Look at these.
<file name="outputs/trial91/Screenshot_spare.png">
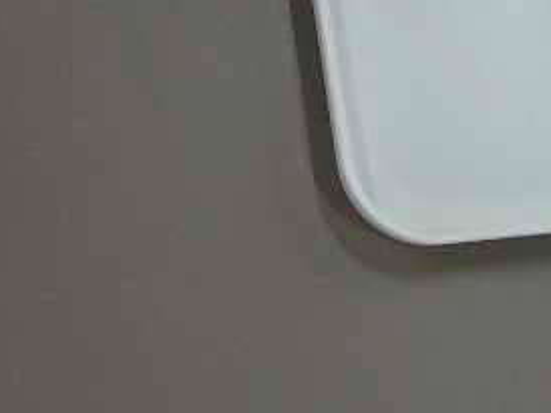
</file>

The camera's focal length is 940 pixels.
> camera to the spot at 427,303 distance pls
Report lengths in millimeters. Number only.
350
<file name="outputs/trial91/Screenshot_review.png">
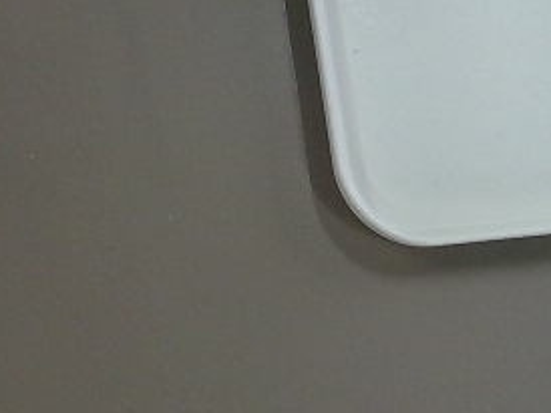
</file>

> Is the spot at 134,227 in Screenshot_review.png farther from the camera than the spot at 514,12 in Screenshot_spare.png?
nope
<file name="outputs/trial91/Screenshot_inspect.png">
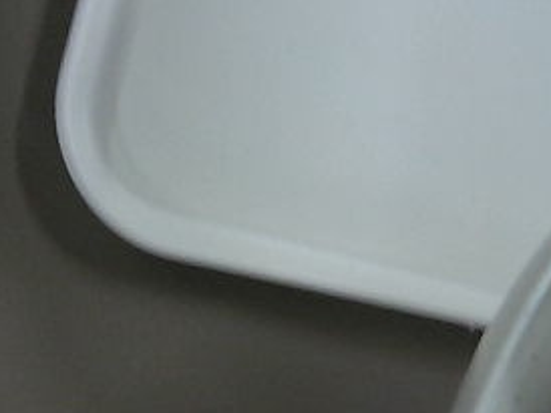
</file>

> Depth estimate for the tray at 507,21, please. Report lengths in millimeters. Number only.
274
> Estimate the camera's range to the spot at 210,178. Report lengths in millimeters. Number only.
244
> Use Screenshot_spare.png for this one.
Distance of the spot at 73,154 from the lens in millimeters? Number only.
332
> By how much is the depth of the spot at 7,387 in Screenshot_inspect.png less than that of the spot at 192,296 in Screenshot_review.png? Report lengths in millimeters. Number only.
103
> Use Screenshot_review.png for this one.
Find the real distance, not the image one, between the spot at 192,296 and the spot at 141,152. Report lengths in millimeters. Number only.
55
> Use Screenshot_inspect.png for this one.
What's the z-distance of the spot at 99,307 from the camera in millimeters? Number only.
236
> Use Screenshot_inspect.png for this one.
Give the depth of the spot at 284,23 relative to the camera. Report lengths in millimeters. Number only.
251
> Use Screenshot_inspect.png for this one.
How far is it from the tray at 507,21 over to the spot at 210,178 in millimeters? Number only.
104
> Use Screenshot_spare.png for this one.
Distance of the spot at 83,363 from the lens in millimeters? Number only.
315
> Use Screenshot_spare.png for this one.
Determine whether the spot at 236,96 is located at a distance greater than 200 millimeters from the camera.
yep
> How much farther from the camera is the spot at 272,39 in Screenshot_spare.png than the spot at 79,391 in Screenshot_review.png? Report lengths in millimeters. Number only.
48
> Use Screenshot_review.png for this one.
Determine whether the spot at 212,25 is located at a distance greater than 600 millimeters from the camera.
nope
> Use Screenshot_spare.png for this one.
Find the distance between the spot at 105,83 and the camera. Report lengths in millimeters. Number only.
342
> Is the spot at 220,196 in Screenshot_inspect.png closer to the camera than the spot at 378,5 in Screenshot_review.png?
yep
